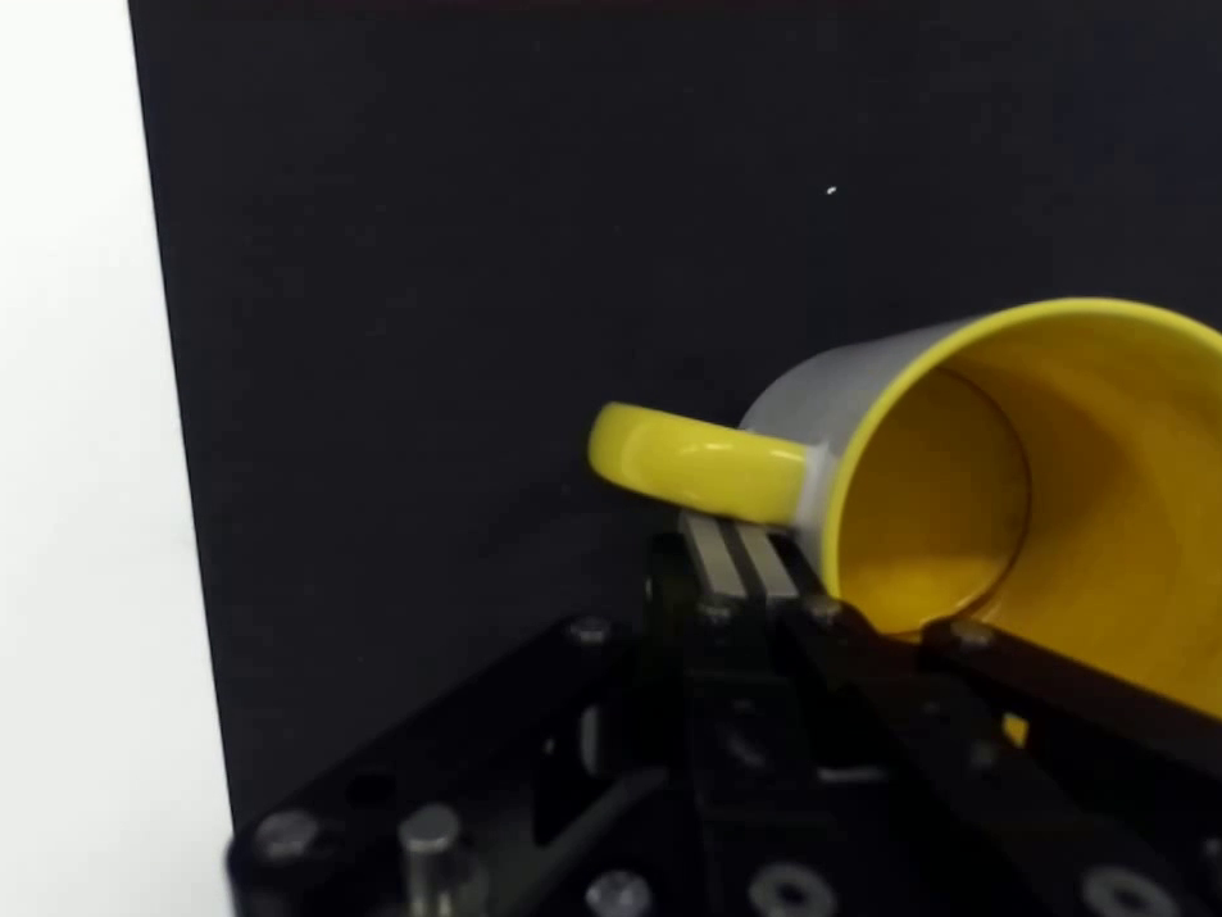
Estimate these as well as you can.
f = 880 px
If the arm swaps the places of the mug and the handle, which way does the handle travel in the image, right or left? right
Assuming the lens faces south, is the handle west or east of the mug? east
